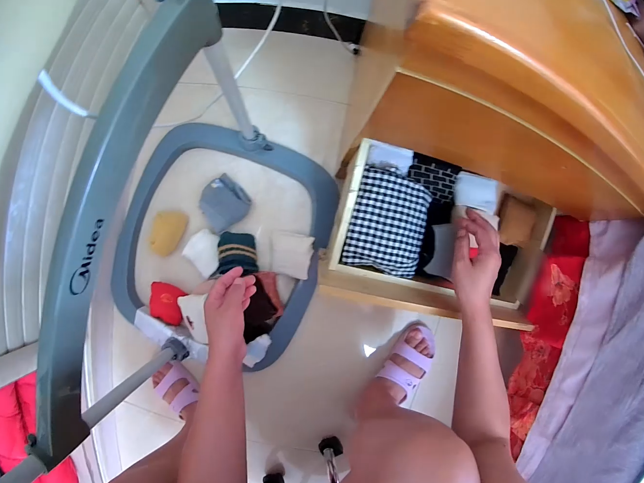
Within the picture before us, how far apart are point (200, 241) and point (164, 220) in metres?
0.088

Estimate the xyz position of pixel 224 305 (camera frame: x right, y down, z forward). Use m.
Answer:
(-0.128, 0.085, 0.377)

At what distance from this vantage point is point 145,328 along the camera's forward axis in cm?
51.8

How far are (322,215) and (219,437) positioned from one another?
1.363 ft

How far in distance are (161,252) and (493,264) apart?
0.568 m

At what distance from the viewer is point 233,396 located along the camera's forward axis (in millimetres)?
320

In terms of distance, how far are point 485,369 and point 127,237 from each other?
0.673 m

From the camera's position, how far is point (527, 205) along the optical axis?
494 millimetres

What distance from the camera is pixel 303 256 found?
1.779ft

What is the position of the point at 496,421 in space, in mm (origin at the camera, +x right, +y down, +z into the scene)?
(231, 224, 282)

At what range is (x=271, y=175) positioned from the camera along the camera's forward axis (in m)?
0.582

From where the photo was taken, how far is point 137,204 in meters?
0.525

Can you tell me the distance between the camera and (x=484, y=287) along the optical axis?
354 mm

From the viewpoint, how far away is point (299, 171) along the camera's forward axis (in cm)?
55.8

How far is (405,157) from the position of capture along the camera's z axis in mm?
455

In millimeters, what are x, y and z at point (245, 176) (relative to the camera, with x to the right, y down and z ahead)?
(-154, -135, 586)

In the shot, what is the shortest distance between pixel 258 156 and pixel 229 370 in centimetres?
39.1
